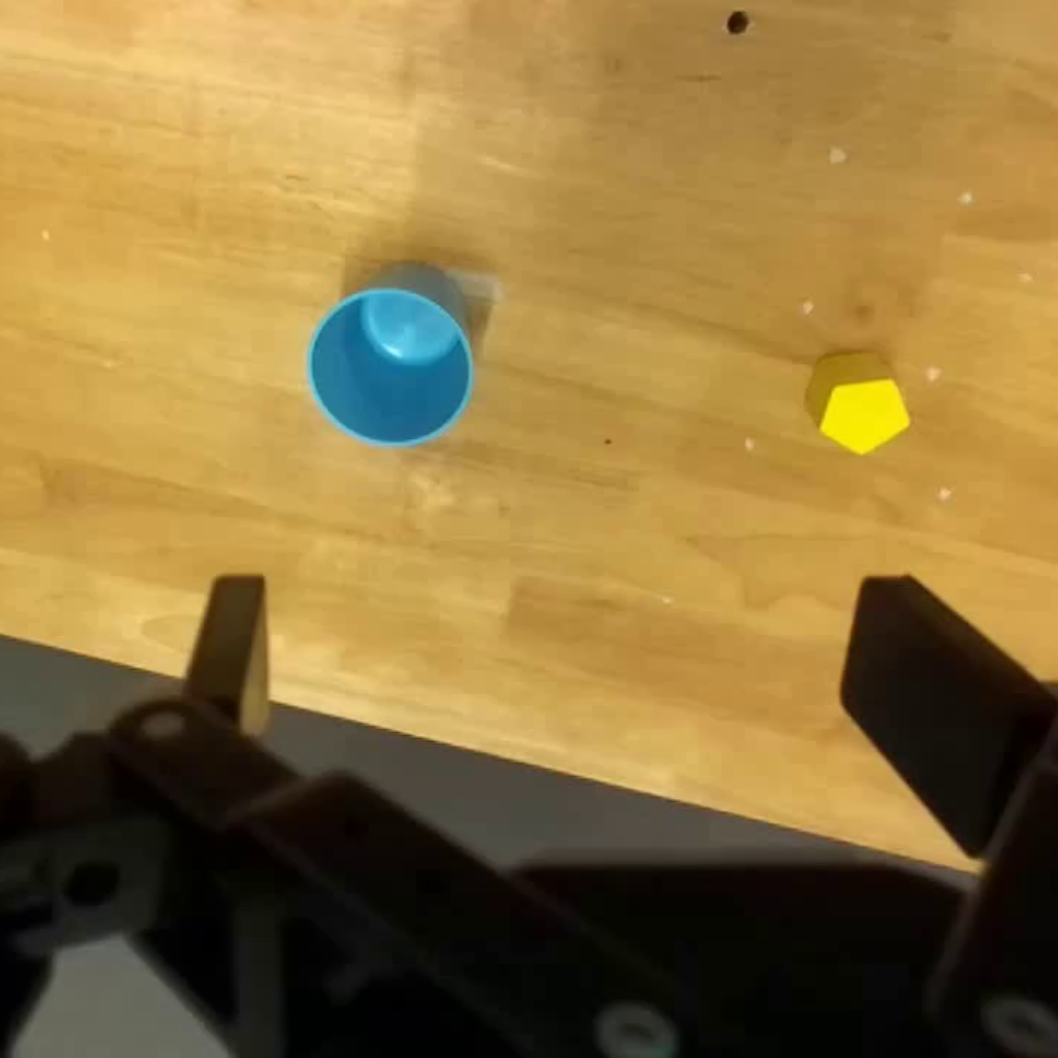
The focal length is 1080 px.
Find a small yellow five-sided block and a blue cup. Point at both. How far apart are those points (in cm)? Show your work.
Small yellow five-sided block: at (866, 416), depth ≈ 54.2 cm
Blue cup: at (391, 368), depth ≈ 59.7 cm
Difference in the image plane ≈ 24.0 cm
Depth difference = 59.7 - 54.2 = 5.5 cm
Straight-line distance = √(difference in the image plane² + depth difference²) = √(24.0² + 5.5²) = 24.6 cm
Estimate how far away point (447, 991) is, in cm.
7.3
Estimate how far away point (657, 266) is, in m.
0.557
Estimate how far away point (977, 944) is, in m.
0.075
